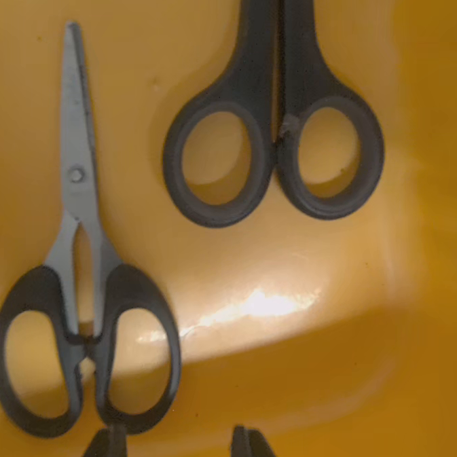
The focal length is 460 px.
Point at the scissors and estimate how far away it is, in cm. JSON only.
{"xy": [43, 293], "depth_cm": 14.6}
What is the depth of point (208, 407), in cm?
15.7
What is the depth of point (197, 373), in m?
0.158
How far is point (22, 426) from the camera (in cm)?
15.1
